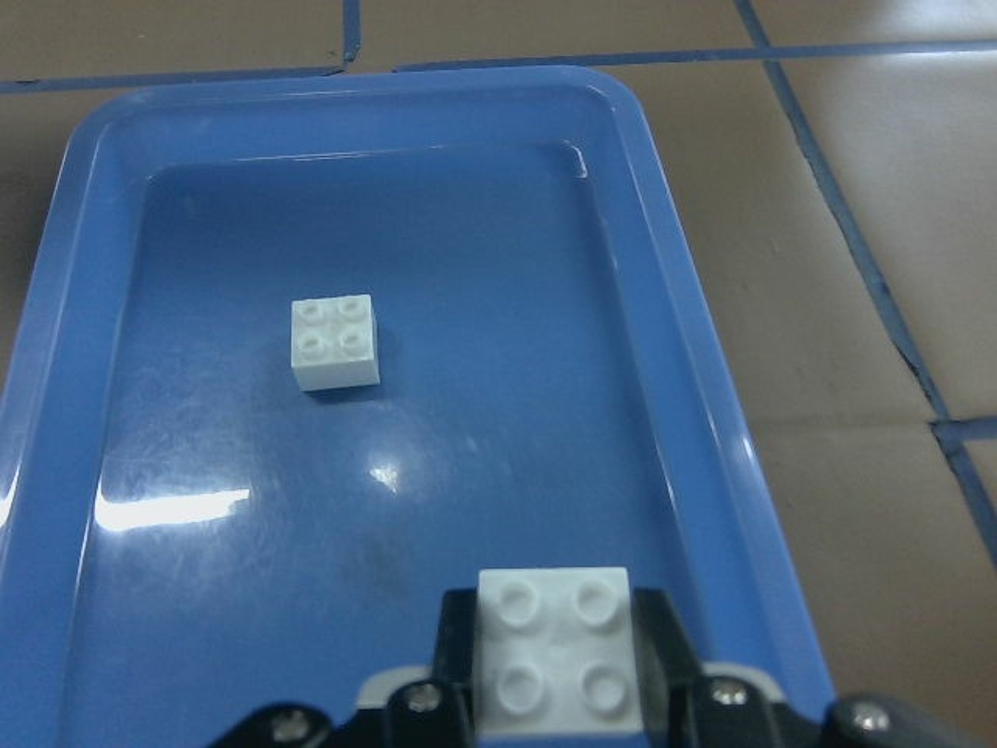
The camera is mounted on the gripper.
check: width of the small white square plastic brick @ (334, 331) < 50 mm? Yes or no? Yes.
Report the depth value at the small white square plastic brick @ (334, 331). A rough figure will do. 0.29 m.
